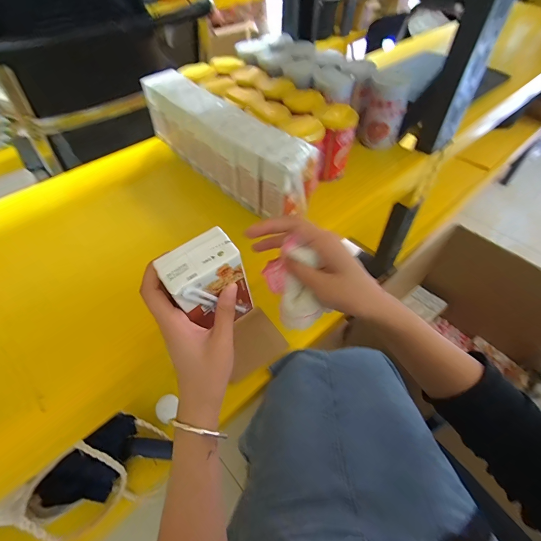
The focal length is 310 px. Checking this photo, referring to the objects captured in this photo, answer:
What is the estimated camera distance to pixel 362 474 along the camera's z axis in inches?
18.21

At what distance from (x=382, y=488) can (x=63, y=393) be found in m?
1.297

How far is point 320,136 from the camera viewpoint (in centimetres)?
44.2

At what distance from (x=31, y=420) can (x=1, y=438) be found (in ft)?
0.317

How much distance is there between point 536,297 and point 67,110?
1.481 meters

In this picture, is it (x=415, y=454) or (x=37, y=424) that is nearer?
(x=415, y=454)

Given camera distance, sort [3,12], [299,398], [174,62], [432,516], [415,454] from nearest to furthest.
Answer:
[432,516], [415,454], [299,398], [3,12], [174,62]

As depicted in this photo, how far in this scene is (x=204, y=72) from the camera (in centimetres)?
55.3

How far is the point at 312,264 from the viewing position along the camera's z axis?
0.948 ft

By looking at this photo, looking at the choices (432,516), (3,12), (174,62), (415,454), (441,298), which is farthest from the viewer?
(174,62)

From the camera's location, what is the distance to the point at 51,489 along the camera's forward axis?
0.510m

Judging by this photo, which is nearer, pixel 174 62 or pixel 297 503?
pixel 297 503

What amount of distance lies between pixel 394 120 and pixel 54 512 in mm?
855

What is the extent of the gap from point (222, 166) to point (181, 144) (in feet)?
0.407

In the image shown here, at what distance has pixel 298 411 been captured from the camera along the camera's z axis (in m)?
0.555

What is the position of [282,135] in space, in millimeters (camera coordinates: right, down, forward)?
(16, -178, 409)

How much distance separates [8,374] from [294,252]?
1.372 metres

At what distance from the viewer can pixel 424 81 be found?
68.8cm

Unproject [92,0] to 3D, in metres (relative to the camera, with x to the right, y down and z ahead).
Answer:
(-0.442, -0.669, 0.770)

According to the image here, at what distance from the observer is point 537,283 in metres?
0.847

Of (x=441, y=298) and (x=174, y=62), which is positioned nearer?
(x=441, y=298)

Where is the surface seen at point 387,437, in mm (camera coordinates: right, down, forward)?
(192, 274, 508)

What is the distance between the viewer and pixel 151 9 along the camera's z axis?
124.6 cm
